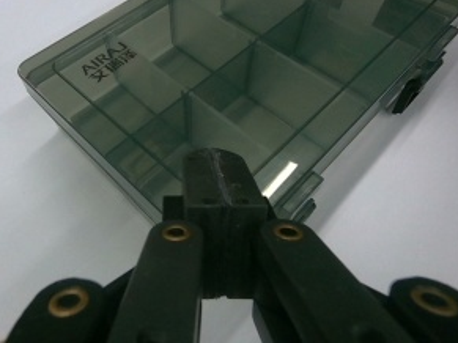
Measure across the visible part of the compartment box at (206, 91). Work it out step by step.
Actual size ≈ 17.8 cm
Endpoints: (34, 96), (402, 87)
Apparent size = √((402 - 34)² + (96 - 87)²) = 368 px
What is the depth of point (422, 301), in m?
0.052
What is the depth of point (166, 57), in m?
0.225
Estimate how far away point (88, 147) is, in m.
0.150
